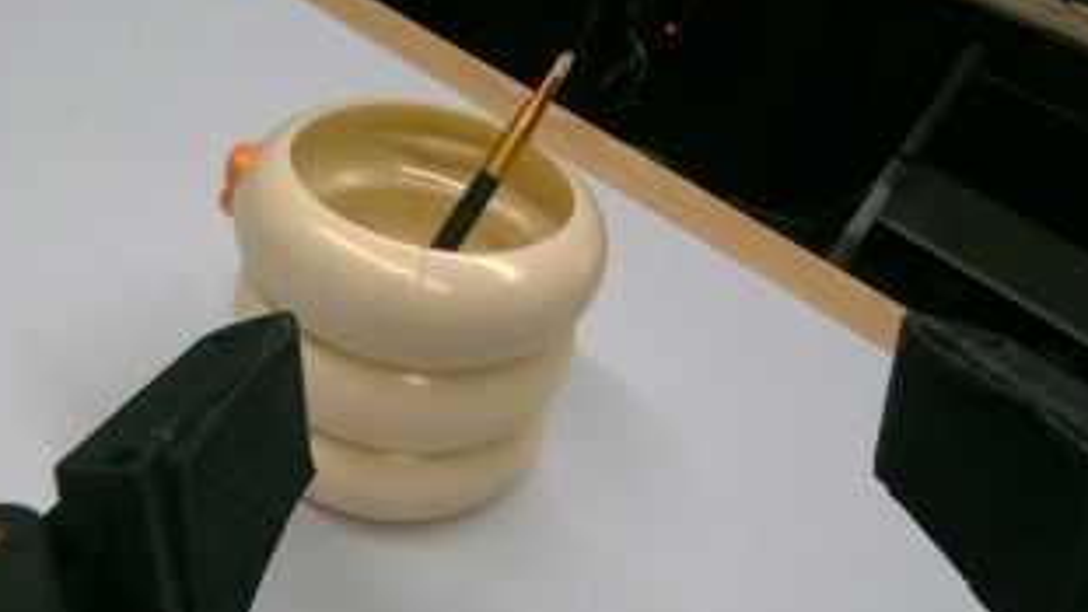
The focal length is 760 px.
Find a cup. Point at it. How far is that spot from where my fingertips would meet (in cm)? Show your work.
Where the fingertips would meet: pixel (587, 372), depth ≈ 11.2 cm
Cup: pixel (439, 326), depth ≈ 18.2 cm
Ahead = object depth - fingertip depth = 18.2 - 11.2 = 7.0 cm
Right of the fingertips ≈ -3.0 cm
Down from the fingertips ≈ -0.7 cm
Total distance = √(ahead² + right² + down²) = √(7.0² + (-3.0)² + (-0.7)²) = 7.6 cm
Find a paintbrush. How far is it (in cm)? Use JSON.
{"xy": [470, 208], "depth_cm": 22.9}
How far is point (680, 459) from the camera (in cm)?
28.6
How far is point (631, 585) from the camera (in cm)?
24.0
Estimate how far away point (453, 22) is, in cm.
146.4
